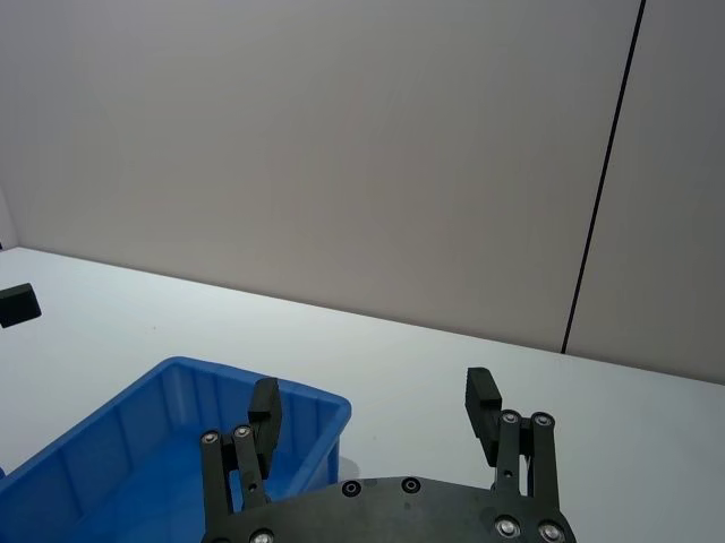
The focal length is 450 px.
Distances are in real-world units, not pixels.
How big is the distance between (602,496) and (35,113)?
2.936ft

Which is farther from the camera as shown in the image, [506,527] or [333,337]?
[333,337]

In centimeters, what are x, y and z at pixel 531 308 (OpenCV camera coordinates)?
(21.6, 4.5, 56.0)

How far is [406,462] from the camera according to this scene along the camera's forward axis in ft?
1.269

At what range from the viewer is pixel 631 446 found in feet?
1.323

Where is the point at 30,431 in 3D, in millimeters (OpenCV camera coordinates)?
(-310, 150, 414)

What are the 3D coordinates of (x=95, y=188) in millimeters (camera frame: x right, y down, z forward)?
(-431, -137, 720)

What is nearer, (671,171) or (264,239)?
(671,171)

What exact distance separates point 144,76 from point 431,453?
0.598 m

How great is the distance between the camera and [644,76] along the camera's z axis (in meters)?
0.424

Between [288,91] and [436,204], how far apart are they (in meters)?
0.231

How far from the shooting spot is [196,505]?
336 mm

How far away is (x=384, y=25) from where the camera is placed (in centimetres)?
48.3

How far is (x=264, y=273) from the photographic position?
2.223 feet

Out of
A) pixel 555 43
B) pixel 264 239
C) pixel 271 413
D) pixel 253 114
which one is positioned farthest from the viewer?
pixel 264 239

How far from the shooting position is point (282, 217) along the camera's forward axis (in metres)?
0.626

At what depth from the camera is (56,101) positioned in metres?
0.673

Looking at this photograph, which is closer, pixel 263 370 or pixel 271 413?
pixel 271 413

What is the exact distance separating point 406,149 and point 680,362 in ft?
1.351

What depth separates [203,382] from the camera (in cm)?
38.7

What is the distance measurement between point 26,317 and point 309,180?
40.4 centimetres

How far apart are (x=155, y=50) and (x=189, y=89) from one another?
0.216 feet

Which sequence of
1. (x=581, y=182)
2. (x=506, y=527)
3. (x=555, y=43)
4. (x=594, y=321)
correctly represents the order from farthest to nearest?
(x=594, y=321) → (x=581, y=182) → (x=555, y=43) → (x=506, y=527)
